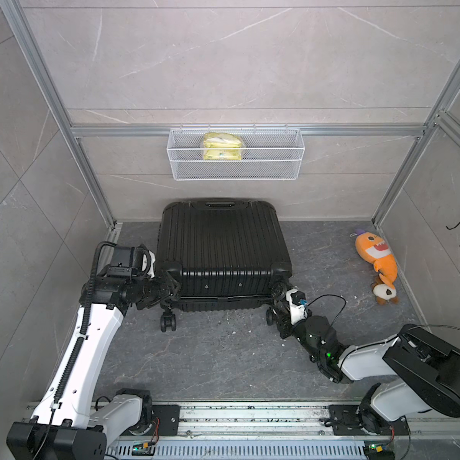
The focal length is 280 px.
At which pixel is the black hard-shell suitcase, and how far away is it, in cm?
(220, 261), 78.6 cm
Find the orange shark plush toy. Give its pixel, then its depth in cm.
(373, 248), 103.3 cm
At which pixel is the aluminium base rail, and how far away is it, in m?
(206, 425), 0.754 m
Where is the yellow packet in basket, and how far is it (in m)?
(217, 145), 0.895 m
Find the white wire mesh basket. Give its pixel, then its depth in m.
(209, 153), 0.882 m
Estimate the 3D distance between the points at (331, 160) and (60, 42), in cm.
91.5
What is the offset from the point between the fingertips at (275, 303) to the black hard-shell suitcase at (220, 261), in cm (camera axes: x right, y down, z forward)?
-16.9, -13.5, -8.6
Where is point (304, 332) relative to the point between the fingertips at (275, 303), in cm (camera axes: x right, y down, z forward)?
5.7, 5.4, -12.1
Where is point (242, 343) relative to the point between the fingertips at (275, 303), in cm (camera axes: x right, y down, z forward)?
-10.3, 13.3, 1.7
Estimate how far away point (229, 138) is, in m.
0.897
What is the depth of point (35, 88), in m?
0.807
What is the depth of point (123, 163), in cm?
105.1
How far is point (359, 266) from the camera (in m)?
1.087
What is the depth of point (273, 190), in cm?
115.2
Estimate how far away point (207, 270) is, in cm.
76.4
